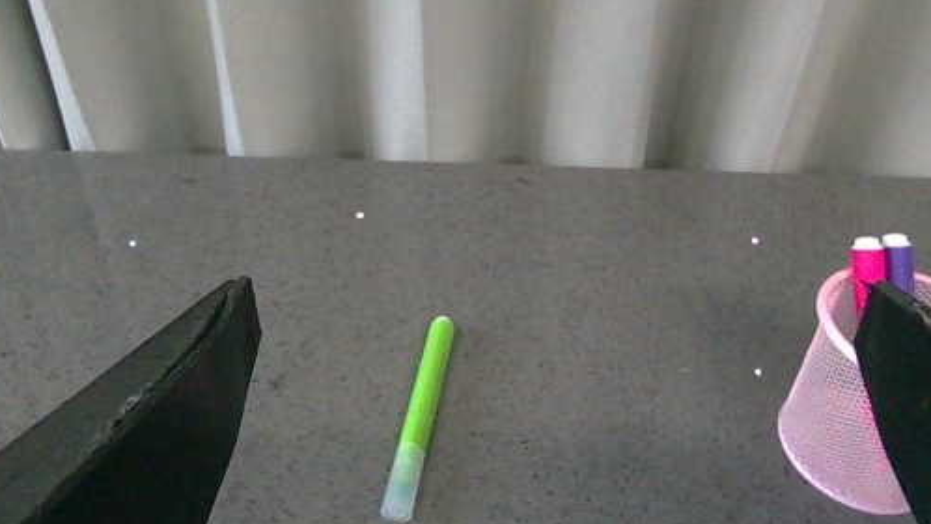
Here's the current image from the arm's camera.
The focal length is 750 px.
Left/right offset of the purple pen @ 900,250 with respect to the end effector? Give it in inches.
Approximately 7.7 in right.
What advance is still needed to bring the fingertips level with the purple pen @ 900,250? Give it in inches.
Approx. 8.4 in.
